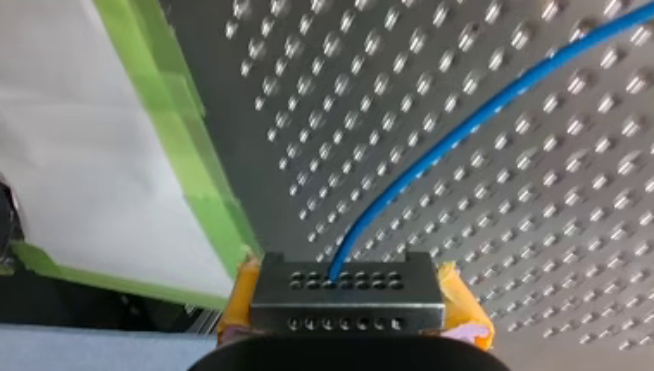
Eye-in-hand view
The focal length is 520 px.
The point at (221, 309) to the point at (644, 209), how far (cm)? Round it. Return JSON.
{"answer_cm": 35}
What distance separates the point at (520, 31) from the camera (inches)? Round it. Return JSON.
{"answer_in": 8}
